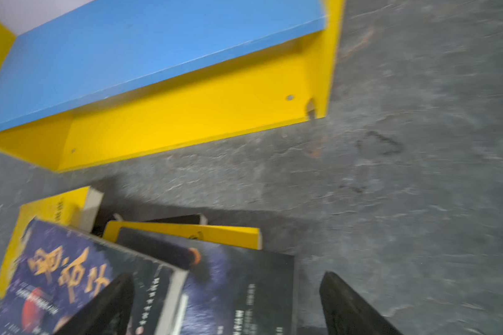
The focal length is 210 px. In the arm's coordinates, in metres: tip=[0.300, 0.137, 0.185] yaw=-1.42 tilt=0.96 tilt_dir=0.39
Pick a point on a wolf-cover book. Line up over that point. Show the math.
Wolf-cover book: pixel (247, 295)
Spot straight below the gripper: (264, 279)
Error right in the picture ~ -0.016 m
Error up in the picture ~ -0.012 m
Picture right, in the arm's axes = (cos(yaw), sin(yaw)) = (cos(-1.42), sin(-1.42)) = (0.150, -0.989)
Picture up, in the arm's axes = (-sin(yaw), cos(yaw)) = (0.989, 0.150)
Move = error right * picture right + error up * picture up = -0.016 * (0.150, -0.989) + (-0.012) * (0.989, 0.150) = (-0.014, 0.014) m
Target = tip + move = (0.300, 0.137) + (-0.014, 0.014) = (0.286, 0.151) m
Length of the move = sqrt((-0.014)**2 + 0.014**2) = 0.01980 m
Already lined up (within 0.02 m)? 0.01980 < 0.02, so yes
